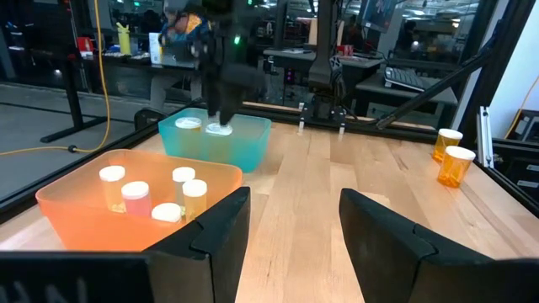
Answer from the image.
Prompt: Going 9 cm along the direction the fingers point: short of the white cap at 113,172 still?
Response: Yes

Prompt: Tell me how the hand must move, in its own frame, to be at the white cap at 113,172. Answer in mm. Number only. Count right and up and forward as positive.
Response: -198, -74, 196

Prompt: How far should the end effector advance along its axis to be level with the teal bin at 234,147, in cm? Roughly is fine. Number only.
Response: 34

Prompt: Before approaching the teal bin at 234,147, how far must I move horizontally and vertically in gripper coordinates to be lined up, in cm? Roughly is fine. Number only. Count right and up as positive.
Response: -7, -9

